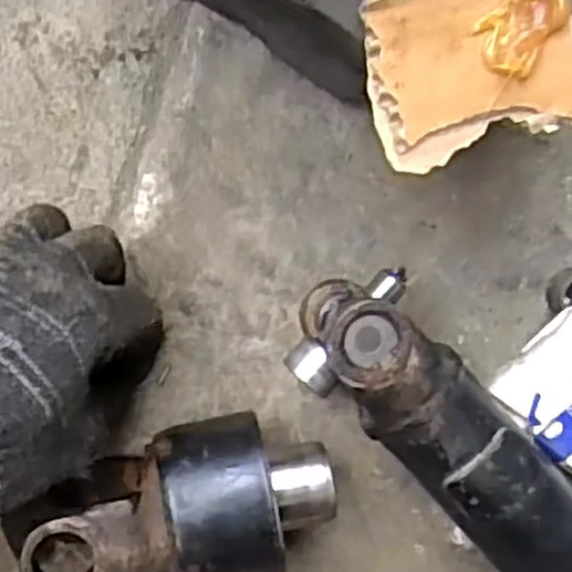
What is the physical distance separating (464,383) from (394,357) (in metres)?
0.04

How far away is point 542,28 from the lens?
11.67 inches

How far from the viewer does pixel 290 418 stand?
408 millimetres

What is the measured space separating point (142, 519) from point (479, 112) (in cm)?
20.1

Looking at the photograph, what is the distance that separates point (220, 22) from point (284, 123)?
0.05 m

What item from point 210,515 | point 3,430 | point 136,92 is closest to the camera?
point 3,430

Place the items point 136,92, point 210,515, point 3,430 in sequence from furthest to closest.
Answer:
1. point 136,92
2. point 210,515
3. point 3,430

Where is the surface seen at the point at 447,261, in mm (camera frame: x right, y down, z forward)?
(76, -12, 407)

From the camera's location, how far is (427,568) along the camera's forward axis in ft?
1.41

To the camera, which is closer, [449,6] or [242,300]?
[449,6]

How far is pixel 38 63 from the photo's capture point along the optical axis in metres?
0.38

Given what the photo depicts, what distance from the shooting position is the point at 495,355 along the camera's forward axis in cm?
41.7

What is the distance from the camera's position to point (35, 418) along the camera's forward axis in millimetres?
285

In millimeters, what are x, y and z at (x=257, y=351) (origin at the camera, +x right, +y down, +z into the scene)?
(-14, 31, 401)

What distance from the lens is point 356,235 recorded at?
39.9 cm

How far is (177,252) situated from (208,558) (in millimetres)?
133

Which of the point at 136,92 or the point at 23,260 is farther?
the point at 136,92

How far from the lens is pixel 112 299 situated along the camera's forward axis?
0.31 meters

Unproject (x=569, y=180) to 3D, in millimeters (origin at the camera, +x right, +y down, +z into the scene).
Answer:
(134, -50, 408)

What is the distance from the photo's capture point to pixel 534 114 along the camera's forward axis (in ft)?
1.00

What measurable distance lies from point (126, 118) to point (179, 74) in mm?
31

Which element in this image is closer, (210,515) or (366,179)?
(210,515)

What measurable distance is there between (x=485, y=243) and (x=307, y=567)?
0.18 m
